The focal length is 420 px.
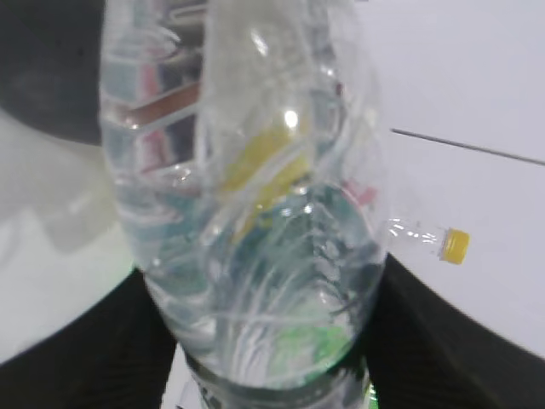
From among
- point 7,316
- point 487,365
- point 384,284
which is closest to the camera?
point 487,365

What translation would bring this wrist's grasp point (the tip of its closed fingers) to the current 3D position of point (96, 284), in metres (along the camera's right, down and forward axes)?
(-0.149, 0.055, 0.234)

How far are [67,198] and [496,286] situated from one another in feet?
1.526

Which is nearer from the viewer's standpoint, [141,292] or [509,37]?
[141,292]

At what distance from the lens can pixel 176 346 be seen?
0.102 meters

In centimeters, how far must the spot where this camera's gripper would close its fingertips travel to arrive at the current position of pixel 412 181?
42.6

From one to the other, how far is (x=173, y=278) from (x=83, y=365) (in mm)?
34

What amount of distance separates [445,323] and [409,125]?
0.460 m

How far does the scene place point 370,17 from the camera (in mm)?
498

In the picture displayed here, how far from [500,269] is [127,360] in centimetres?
51.5

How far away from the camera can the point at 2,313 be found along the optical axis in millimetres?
290

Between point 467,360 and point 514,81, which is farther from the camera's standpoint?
point 514,81

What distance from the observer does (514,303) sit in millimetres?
493

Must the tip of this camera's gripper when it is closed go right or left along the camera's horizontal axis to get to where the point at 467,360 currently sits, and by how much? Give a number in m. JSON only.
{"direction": "right", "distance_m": 0.032}

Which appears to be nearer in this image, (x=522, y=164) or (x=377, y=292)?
(x=377, y=292)

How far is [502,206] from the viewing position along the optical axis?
0.488 metres

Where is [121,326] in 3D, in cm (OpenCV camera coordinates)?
(-2.8, 2.5, 7.7)

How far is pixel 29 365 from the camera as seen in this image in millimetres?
64

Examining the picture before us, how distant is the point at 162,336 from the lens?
0.297 ft

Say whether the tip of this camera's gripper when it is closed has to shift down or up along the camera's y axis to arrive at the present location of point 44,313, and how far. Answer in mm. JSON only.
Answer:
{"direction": "down", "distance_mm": 68}

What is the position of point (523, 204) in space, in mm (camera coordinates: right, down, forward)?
(286, 18, 484)

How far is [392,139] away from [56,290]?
39.1 cm

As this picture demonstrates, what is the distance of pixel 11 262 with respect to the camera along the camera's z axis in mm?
283

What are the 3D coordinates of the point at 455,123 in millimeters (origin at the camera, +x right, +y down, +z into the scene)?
(212, -76, 493)

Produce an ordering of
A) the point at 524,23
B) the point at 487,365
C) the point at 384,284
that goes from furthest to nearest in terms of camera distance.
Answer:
the point at 524,23
the point at 384,284
the point at 487,365

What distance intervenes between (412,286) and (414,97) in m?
0.454

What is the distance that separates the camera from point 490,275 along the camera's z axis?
495 mm
